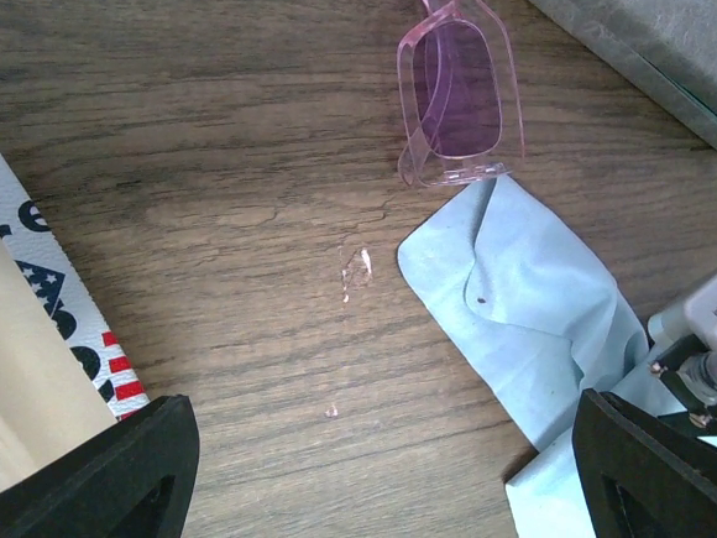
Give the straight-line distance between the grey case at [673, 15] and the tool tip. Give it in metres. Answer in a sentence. The grey case at [673, 15] sits 0.212 metres from the gripper's fingertips.
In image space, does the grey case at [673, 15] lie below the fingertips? No.
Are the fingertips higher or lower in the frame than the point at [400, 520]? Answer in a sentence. The fingertips are higher in the frame.
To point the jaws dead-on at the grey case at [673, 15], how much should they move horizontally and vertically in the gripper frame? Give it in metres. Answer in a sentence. The in-plane displacement from the gripper axis to the grey case at [673, 15] amounts to 0.123 metres to the right and 0.075 metres up.
